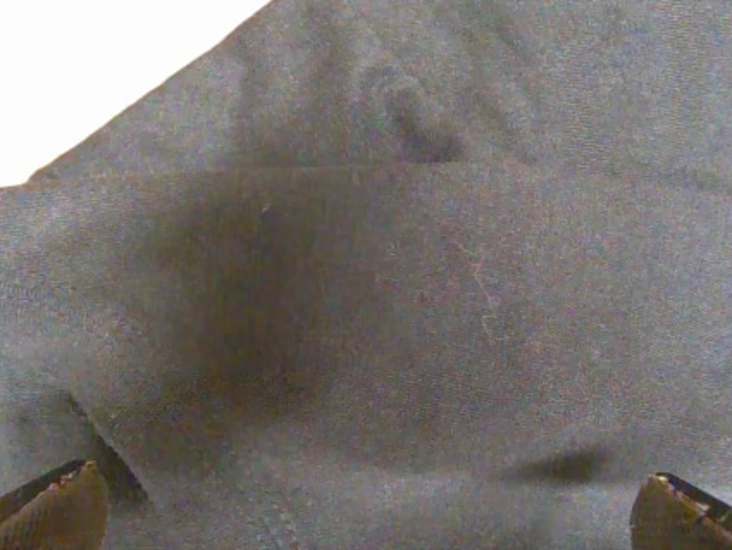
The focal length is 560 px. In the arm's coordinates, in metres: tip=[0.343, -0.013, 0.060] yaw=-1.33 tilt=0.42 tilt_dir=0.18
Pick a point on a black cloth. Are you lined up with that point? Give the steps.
Black cloth: at (409, 288)
Going straight down, the gripper lands at: (363, 400)
Error right in the picture ≈ 0.013 m
Error up in the picture ≈ 0.034 m
Picture right, in the arm's axes = (cos(yaw), sin(yaw)) = (cos(-1.33), sin(-1.33)) = (0.238, -0.971)
Picture up, in the arm's axes = (-sin(yaw), cos(yaw)) = (0.971, 0.238)
Move = error right × picture right + error up × picture up = 0.013 × (0.238, -0.971) + 0.034 × (0.971, 0.238) = (0.036, -0.005) m
New position = tip + move = (0.343, -0.013) + (0.036, -0.005) = (0.379, -0.018) m
Length of the move = √(0.036² + (-0.005)²) = 0.036 m
Lined up (within 0.02 m)? 0.036 ≥ 0.02, so no
